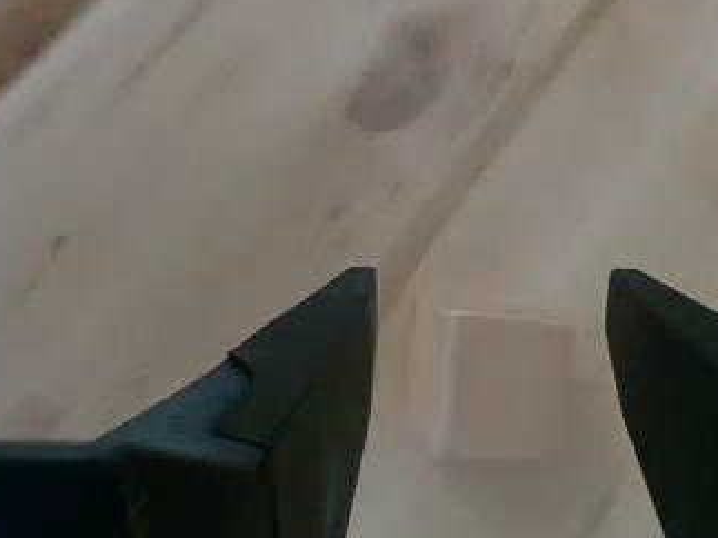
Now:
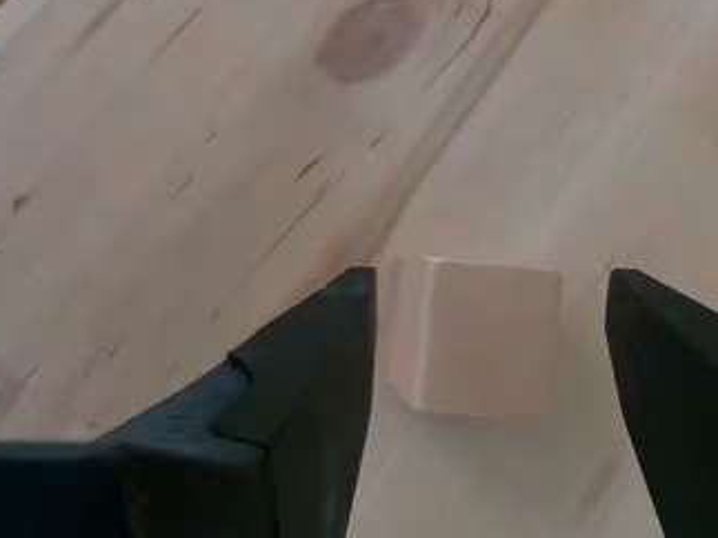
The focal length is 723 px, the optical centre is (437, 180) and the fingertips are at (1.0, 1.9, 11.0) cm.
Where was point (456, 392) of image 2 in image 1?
[472, 437]
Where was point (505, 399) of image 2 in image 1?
[520, 445]
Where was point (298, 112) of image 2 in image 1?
[327, 160]
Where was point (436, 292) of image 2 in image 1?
[457, 344]
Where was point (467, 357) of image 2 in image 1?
[486, 406]
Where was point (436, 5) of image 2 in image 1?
[462, 60]
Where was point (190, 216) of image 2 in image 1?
[221, 258]
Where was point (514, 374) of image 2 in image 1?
[529, 422]
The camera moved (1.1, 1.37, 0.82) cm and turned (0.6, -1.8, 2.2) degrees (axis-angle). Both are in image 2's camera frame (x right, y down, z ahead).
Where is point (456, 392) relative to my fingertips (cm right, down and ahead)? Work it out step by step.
Same point in image 1: (472, 437)
Lens distortion: small
Corrected for the turn = (472, 437) rotated by (-0.6, 1.8, -2.2) degrees = (505, 444)
Disparity in y = 444 - 392 = 52 px
Pixels from centre = 444 - 180 = 264 px
Depth = (focal length · move down - pixels from centre · move ahead) / disparity = (723 · 1.37 - 264 · 0.82) / 52 = (990.51 - 216.48) / 52 = 774.03 / 52 = 14.9 cm
Right of the camera = (x - centre x) · depth / focal length = (456 - 437) · 14.9 / 723 = 0.4 cm
Down from the camera = (y - centre y) · depth / focal length = (392 - 180) · 14.9 / 723 = 4.4 cm
Offset = (right, down, depth) - fingertips = (0.4, 4.4, 14.9) - (1.0, 1.9, 11.0) = (-0.6, 2.5, 3.9) cm
Would closing now pinch that exact spot? no
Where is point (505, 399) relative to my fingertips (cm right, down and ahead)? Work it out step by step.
Same point in image 1: (520, 445)
Lens distortion: small
Corrected for the turn = (520, 445) rotated by (-0.6, 1.8, -2.2) degrees = (554, 451)
Disparity in y = 451 - 399 = 52 px
Pixels from centre = 451 - 180 = 271 px
Depth = (focal length · move down - pixels from centre · move ahead) / disparity = (723 · 1.37 - 271 · 0.82) / 52 = (990.51 - 222.22) / 52 = 768.29 / 52 = 14.8 cm
Right of the camera = (x - centre x) · depth / focal length = (505 - 437) · 14.8 / 723 = 1.4 cm
Down from the camera = (y - centre y) · depth / focal length = (399 - 180) · 14.8 / 723 = 4.5 cm
Offset = (right, down, depth) - fingertips = (1.4, 4.5, 14.8) - (1.0, 1.9, 11.0) = (0.4, 2.6, 3.8) cm
Would closing now pinch that exact spot? no
